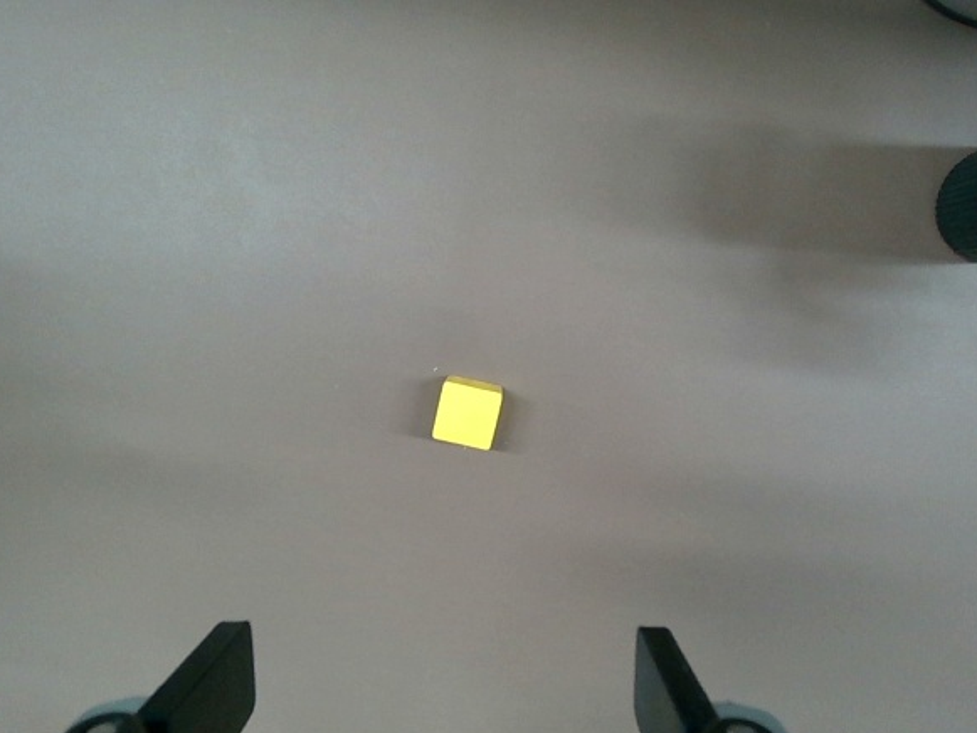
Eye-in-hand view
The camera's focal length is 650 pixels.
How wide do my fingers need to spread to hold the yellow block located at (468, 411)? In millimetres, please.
48 millimetres
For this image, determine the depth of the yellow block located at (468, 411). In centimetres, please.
53.6 centimetres
